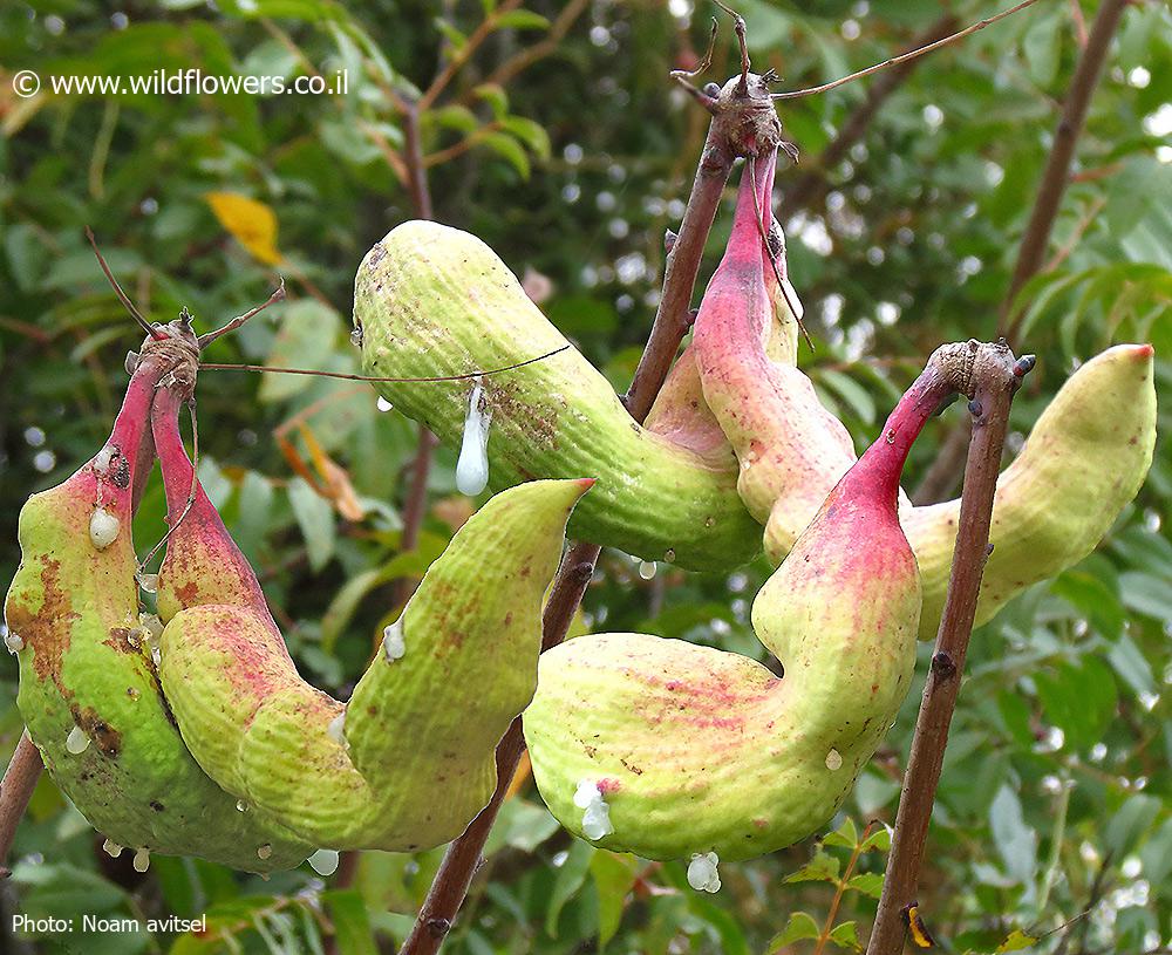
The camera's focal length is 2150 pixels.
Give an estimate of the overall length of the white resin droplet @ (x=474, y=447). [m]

0.018 m

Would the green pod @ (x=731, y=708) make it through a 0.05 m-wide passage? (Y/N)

Y

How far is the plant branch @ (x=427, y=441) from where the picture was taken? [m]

0.526 m

